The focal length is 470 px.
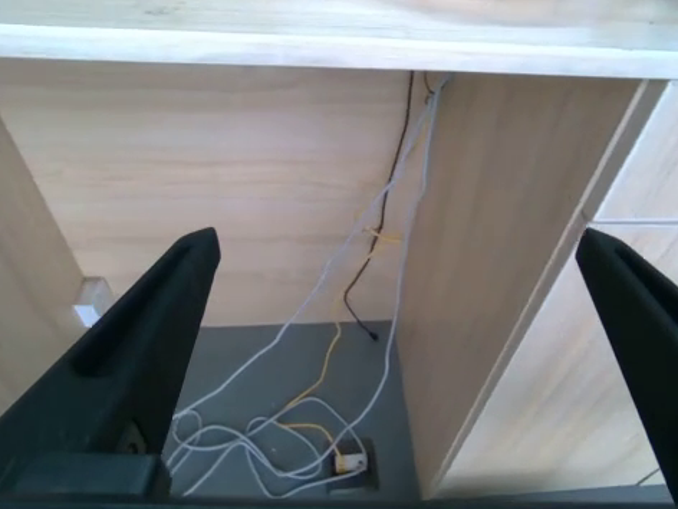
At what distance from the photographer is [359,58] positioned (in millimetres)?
303

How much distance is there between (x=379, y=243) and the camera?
1.053 meters

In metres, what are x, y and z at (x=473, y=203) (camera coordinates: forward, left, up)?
(0.666, -0.190, 0.071)

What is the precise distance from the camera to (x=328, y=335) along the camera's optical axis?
1.208m

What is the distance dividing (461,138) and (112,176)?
633mm

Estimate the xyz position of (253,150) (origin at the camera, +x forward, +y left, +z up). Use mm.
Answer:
(874, 155, 186)

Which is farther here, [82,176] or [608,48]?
[82,176]

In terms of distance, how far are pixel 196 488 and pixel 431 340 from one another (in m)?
0.591

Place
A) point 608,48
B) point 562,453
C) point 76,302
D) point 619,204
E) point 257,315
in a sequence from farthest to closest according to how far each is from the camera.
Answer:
point 257,315
point 76,302
point 562,453
point 619,204
point 608,48

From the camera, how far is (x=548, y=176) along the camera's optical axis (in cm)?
46.5

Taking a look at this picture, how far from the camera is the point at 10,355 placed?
82.0cm

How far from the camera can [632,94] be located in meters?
0.342

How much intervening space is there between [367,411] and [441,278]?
1.449 feet

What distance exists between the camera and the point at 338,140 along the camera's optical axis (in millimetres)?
864

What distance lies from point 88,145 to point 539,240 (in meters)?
0.764

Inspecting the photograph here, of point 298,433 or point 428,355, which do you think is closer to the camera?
point 428,355

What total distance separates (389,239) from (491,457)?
482 mm

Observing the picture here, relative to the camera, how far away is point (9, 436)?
7.2 centimetres

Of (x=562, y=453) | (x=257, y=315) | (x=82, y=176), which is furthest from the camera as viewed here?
(x=257, y=315)

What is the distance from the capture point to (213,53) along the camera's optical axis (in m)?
0.294

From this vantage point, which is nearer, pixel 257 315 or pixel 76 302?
pixel 76 302

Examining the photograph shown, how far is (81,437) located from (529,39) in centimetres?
33.1

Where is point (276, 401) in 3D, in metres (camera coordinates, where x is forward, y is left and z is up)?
(1.108, 0.146, -0.346)
